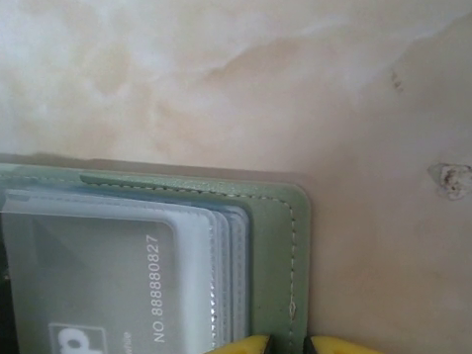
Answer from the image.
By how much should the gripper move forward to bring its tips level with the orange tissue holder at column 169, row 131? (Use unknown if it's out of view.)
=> unknown
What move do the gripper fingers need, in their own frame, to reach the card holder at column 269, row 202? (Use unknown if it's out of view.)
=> left by 0.5 centimeters, then up by 3.6 centimeters, then forward by 0.8 centimeters
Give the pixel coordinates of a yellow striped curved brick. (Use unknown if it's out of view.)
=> unknown
